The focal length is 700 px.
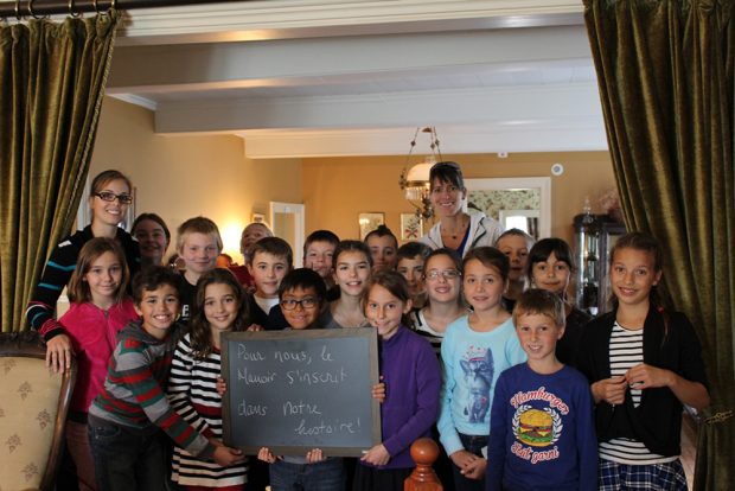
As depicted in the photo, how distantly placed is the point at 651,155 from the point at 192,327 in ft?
5.37

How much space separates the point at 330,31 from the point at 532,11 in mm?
755

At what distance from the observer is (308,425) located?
223 cm

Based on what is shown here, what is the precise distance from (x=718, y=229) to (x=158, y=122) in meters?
4.93

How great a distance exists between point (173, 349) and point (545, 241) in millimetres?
1416

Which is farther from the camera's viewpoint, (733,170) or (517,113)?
(517,113)

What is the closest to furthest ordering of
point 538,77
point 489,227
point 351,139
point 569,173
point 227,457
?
point 227,457, point 489,227, point 538,77, point 351,139, point 569,173

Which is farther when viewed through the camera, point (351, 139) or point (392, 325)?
point (351, 139)

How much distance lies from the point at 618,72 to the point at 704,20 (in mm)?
305

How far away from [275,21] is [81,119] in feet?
2.72

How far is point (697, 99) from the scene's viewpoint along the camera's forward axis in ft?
7.52

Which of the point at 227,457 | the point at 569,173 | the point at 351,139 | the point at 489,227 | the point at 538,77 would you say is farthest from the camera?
the point at 569,173

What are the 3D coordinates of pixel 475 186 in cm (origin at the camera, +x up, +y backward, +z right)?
(78, -937, 144)

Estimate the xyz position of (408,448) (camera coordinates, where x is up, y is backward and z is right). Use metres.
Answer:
(-0.63, -2.19, 0.13)

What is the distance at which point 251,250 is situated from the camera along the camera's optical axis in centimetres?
282

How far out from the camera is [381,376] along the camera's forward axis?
2225 millimetres

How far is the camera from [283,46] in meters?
4.05

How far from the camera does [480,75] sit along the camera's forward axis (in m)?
5.03

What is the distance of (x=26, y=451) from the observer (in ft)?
7.58

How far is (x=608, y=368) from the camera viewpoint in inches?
82.0

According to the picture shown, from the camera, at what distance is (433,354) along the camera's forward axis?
223 cm

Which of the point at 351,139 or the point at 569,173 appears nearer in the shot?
the point at 351,139

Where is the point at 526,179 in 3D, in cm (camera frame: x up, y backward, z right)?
(86, -922, 209)
